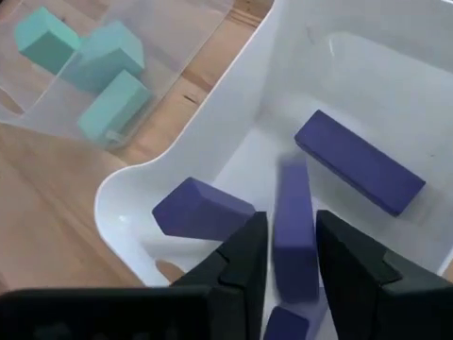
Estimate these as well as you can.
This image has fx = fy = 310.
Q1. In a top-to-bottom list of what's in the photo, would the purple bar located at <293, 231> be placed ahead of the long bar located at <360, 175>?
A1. No

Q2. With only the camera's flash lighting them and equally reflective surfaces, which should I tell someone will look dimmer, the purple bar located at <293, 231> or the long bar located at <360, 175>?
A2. The long bar

